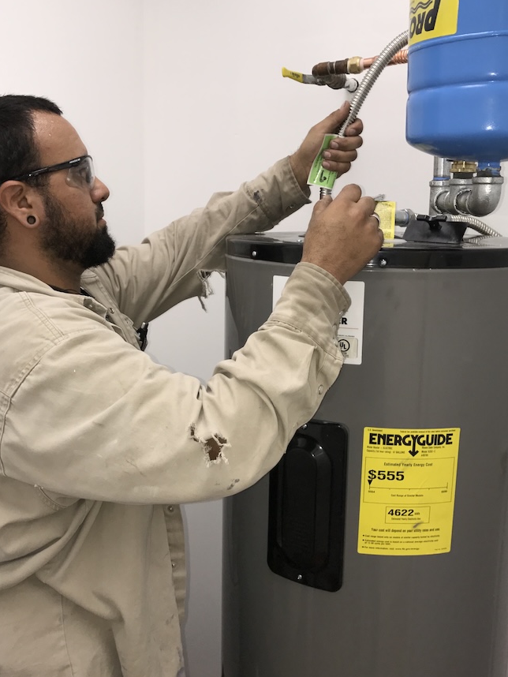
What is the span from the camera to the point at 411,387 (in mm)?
765

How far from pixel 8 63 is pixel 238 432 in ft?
3.04

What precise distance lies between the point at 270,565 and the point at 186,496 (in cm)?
23

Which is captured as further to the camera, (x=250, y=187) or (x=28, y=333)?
(x=250, y=187)

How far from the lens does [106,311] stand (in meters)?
0.97

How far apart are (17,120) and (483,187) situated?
2.02ft

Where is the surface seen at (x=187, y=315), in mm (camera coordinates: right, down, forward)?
(-166, -58, 1600)

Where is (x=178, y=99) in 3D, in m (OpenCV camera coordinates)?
(-0.18, -0.56, 1.50)

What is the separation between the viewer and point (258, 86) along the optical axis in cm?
137

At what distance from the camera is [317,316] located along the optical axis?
28.8 inches

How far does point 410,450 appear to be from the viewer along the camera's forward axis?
0.78 m

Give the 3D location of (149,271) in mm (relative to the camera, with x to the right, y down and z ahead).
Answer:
(-194, -124, 1194)

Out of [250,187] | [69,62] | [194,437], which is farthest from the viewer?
[69,62]

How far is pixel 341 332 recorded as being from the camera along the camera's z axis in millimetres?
772

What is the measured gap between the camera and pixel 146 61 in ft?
5.02

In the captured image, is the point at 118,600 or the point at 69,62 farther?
the point at 69,62

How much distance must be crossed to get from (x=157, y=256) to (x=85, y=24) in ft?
1.90

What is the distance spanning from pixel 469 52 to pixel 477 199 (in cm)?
20

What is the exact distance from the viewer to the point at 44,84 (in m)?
1.30

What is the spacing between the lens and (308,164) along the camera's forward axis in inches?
41.8

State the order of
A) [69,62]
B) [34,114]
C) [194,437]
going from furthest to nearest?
[69,62]
[34,114]
[194,437]

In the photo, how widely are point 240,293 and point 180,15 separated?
0.91 metres
